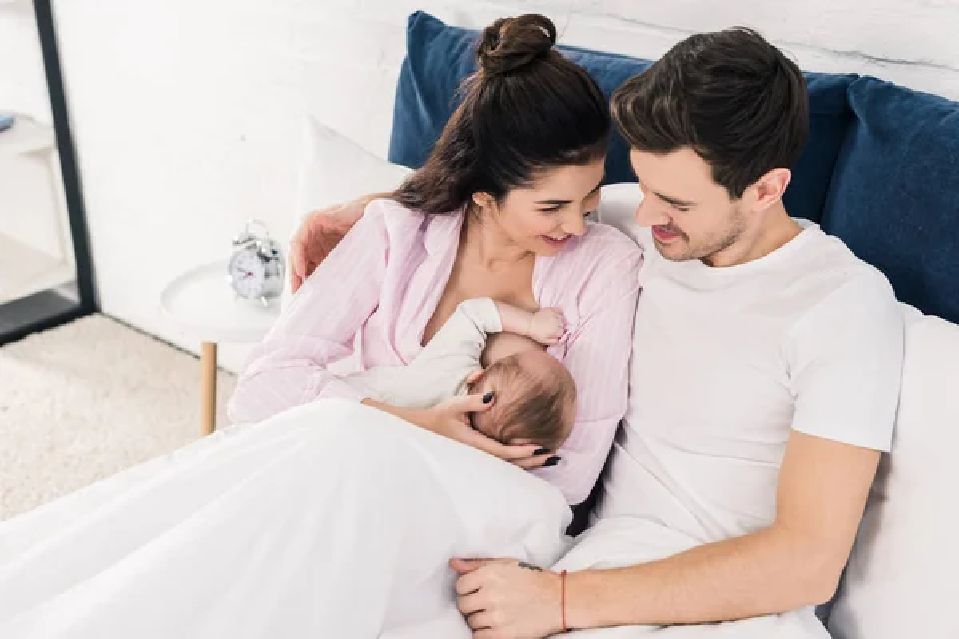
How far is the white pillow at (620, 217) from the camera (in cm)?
147.2
